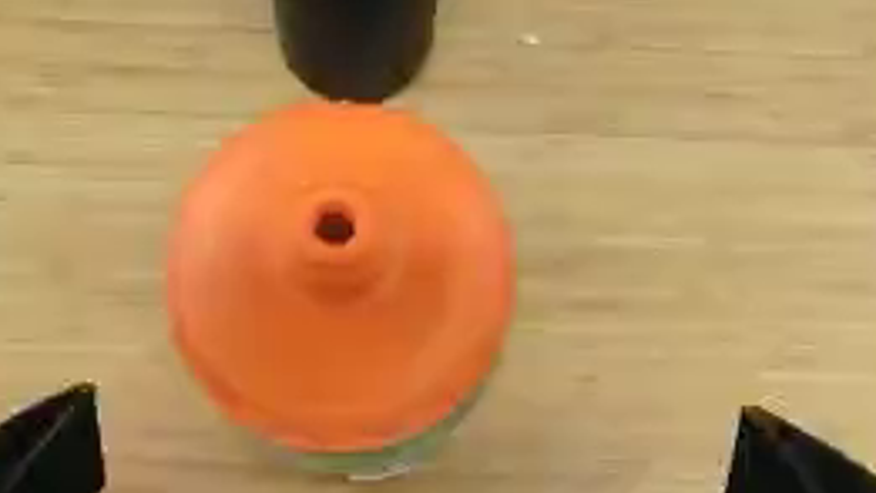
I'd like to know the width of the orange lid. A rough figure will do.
about 0.06 m

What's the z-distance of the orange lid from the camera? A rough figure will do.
about 0.14 m

